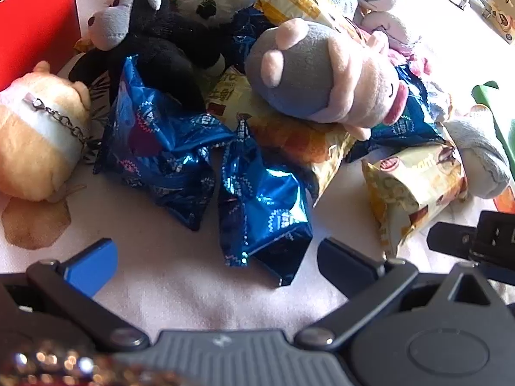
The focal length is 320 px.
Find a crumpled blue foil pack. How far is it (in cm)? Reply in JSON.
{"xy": [263, 215], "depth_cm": 16.5}
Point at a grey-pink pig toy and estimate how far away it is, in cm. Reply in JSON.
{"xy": [322, 73], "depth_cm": 16.6}
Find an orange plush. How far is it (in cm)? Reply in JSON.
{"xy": [29, 134], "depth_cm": 17.7}
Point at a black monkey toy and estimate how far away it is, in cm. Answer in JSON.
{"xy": [149, 35], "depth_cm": 20.1}
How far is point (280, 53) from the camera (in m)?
0.164
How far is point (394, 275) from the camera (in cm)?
8.2
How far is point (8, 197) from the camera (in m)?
0.210
